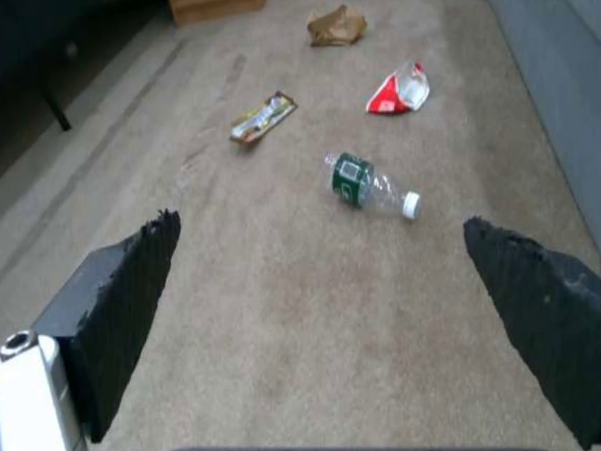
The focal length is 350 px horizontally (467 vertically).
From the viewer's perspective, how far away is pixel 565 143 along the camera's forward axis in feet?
1.897

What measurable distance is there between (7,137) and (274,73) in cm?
94.7

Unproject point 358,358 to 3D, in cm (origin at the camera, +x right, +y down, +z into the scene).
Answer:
(7.8, 13.3, 45.9)

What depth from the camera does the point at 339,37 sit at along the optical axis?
103.7 centimetres

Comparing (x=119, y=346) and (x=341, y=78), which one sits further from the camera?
(x=341, y=78)

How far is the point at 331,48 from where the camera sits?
3.473 feet

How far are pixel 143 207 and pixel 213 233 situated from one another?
0.210m

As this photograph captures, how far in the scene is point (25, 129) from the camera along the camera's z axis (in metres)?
1.161

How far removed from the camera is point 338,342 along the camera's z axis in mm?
478

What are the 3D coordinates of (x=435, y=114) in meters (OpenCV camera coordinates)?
(0.293, -0.182, 0.751)

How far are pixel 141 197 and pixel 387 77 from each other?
0.644m

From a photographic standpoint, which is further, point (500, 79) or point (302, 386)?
point (500, 79)

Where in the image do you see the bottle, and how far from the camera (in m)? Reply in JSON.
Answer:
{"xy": [370, 185], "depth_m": 0.587}

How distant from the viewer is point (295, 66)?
102.8 cm

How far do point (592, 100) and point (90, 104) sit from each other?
1.345m

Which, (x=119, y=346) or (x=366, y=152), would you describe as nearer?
(x=119, y=346)

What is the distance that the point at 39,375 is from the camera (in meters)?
0.060

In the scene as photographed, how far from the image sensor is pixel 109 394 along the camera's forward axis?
0.076 m
